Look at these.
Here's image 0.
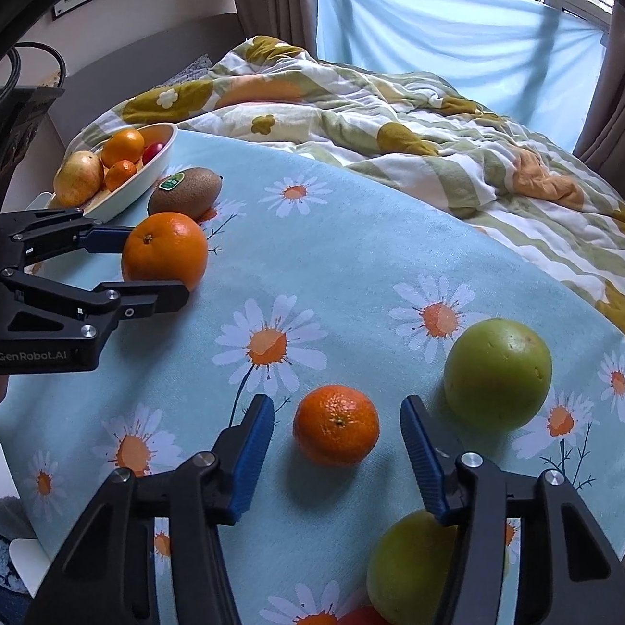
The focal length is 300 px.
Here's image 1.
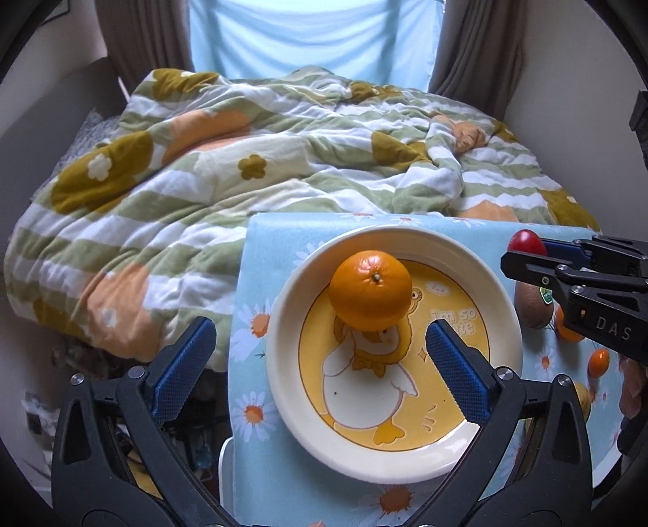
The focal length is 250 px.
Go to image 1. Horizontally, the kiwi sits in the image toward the right.
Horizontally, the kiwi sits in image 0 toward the left.
